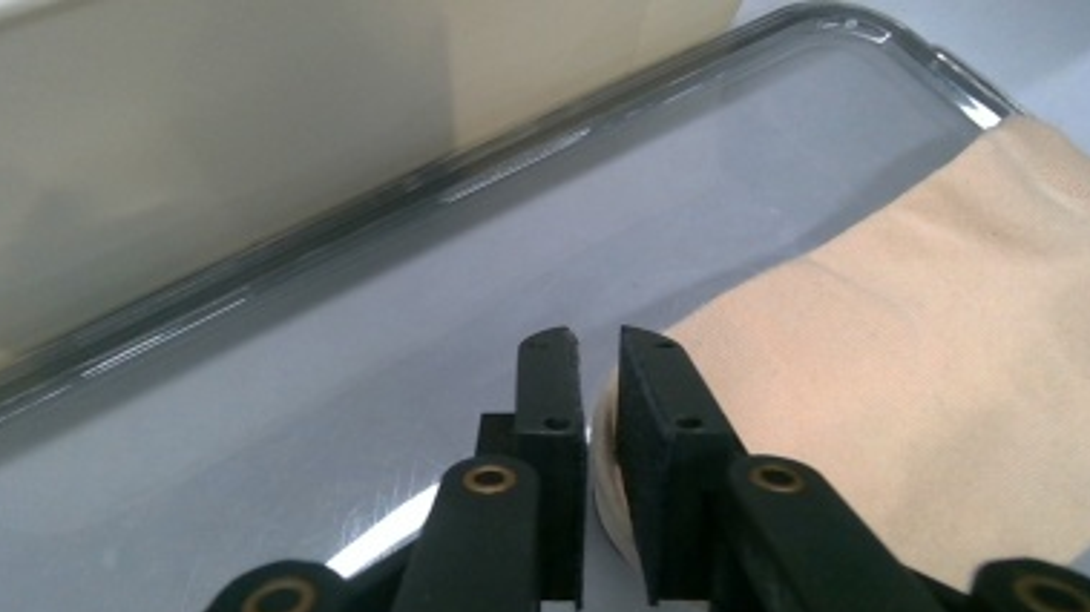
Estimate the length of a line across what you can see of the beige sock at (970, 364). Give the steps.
Actual size ~ 8.0 cm
Edges: (877, 213), (1083, 549)
Apparent size = sqrt((1083 - 877)**2 + (549 - 213)**2) = 394 px
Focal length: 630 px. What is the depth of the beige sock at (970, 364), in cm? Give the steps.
Depth = focal length * actual size / apparent size = 630 * 8.0 / 394 = 12.8 cm
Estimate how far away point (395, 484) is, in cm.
13.5
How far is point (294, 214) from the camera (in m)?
0.151
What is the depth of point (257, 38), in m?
0.109
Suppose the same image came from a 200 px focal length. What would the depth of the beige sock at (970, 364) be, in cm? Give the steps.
Depth = focal length * actual size / apparent size = 200 * 8.0 / 394 = 4.1 cm
